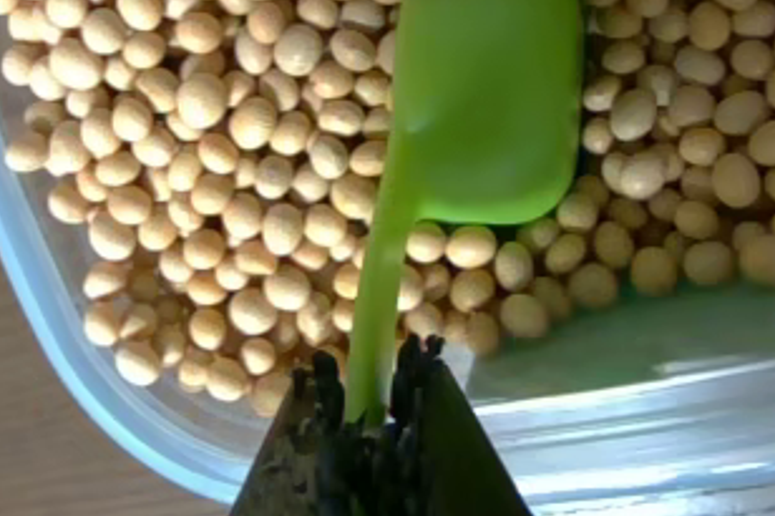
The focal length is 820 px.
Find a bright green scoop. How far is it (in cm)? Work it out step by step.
Location: (481, 162)
Opposite edges: (383, 179), (554, 205)
Apparent size = sqrt((554 - 383)^2 + (205 - 179)^2) = 173 px
Actual size: about 2.5 cm
Depth = focal length * actual size / apparent size = 820 * 2.5 / 173 = 11.8 cm
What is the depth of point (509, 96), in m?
0.108
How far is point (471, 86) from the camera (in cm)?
10.8
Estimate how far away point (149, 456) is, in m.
0.127
